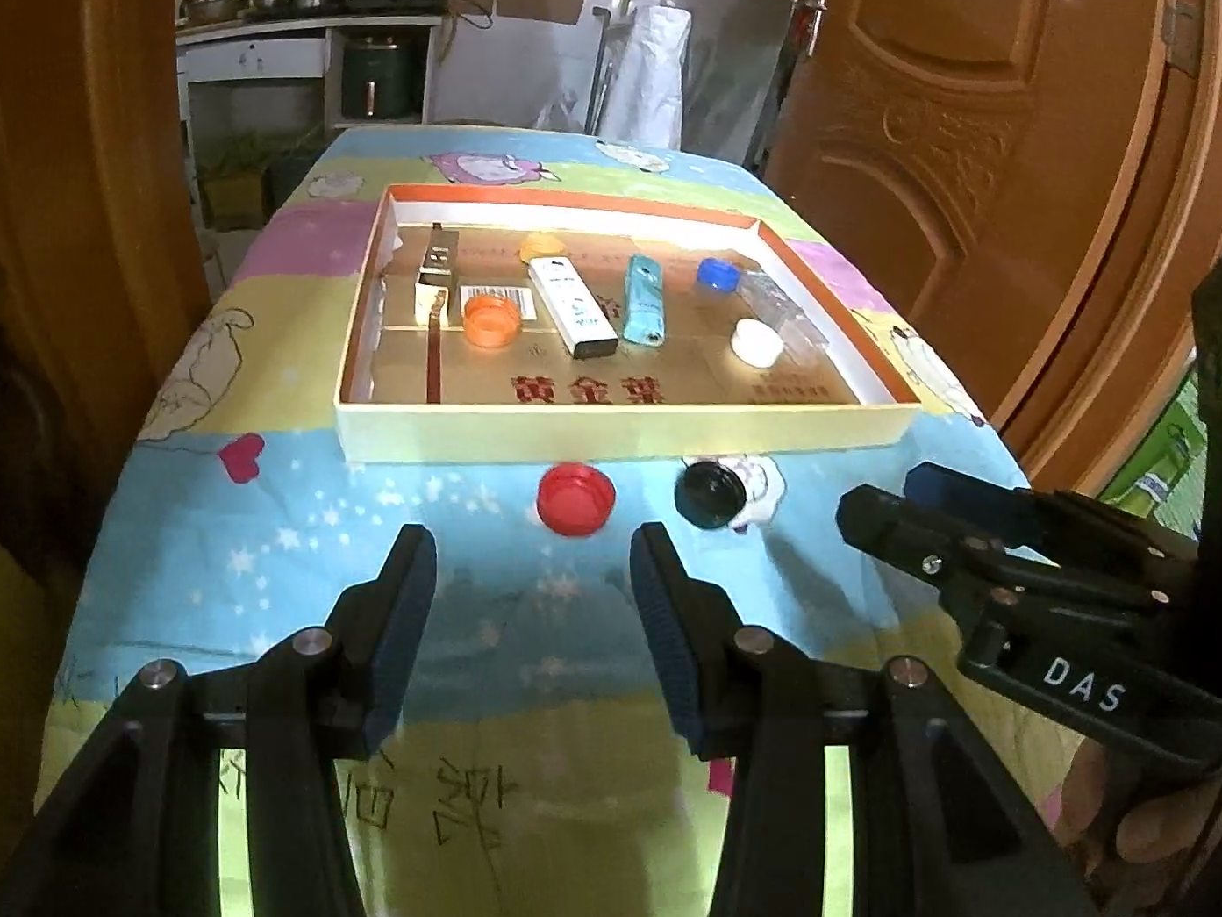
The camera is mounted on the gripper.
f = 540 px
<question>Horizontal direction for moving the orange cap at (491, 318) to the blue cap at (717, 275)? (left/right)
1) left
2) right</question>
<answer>2</answer>
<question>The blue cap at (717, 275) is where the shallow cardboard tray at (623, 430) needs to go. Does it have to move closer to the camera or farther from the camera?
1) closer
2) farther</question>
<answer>2</answer>
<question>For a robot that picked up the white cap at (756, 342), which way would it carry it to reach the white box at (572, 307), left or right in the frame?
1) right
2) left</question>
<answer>2</answer>
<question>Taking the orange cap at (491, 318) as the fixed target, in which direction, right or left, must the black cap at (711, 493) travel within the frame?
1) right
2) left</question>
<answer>2</answer>
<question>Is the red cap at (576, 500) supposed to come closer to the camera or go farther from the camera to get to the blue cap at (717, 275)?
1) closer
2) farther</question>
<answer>2</answer>
